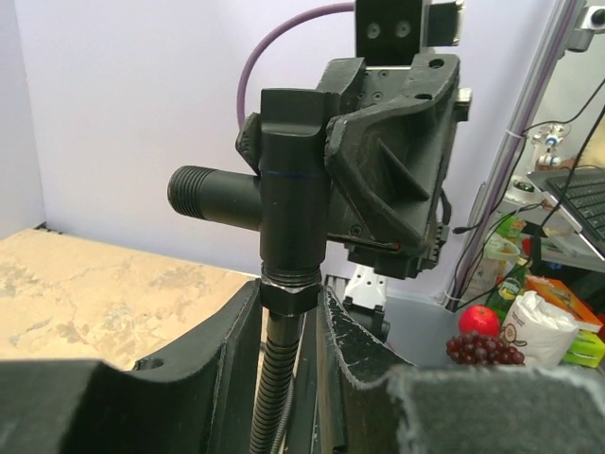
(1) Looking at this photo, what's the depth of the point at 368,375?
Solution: That's 6.3 cm.
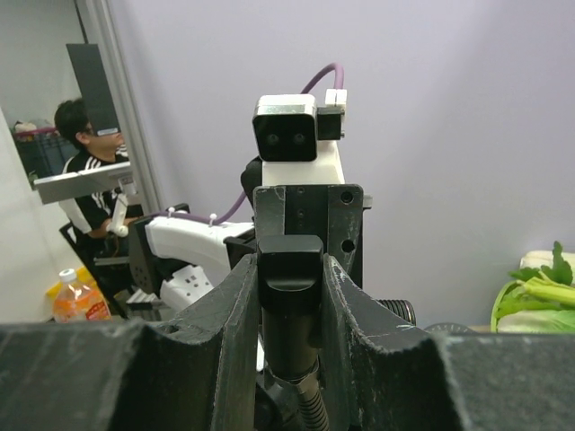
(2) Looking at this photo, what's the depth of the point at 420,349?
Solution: That's 3.8 cm.
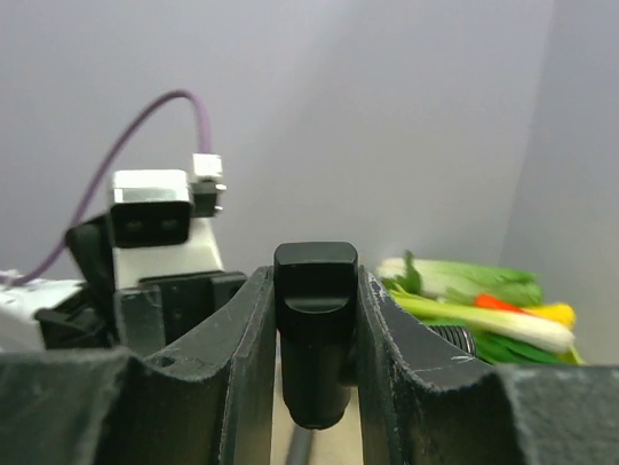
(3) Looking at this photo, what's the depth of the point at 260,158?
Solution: That's 72.0 cm.
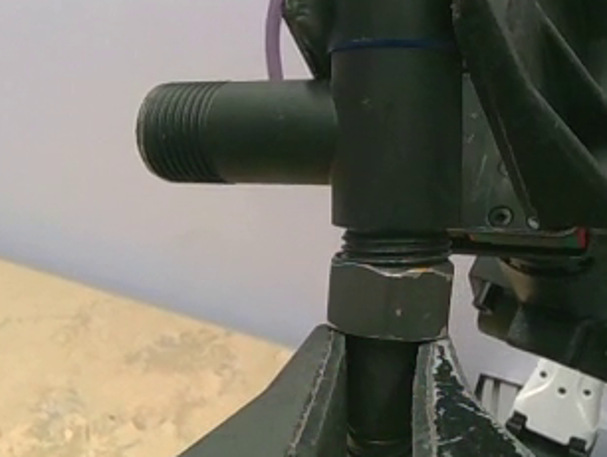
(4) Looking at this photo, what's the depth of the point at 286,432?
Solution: That's 9.3 cm.
